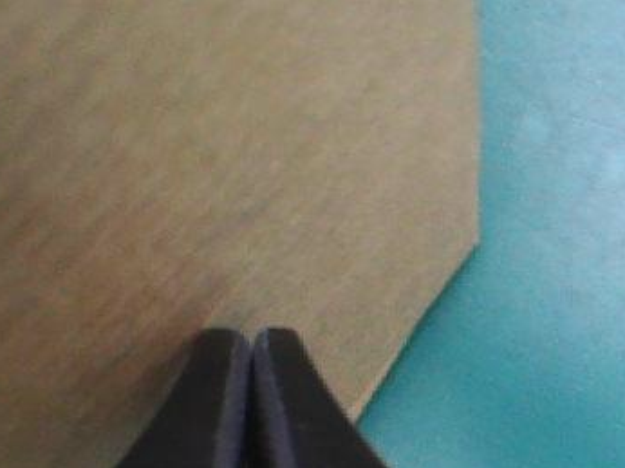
Work out how far point (58, 114) is from the camera's viewpoint. Report lengths in centimetres. Reply in plain English. 7.4 centimeters.
Give me the depth of point (602, 196). Report lengths in centimetres. Reply in plain English. Around 22.7 centimeters.
depth of point (195, 237)
Report lengths in centimetres. Reply in plain English. Looks like 10.5 centimeters.
How far off is point (475, 318) from whoever took this picture in centimetres? Reply in plain English. I'd estimate 23.2 centimeters.
Tell me the distance from the viewpoint to point (591, 156). Report lengths in centimetres. Reply in plain English. Roughly 22.8 centimeters from the viewpoint.
How far does point (544, 74) lie from the point of view of this shot in centimetres? Reply in plain English. It's about 23.3 centimeters away.
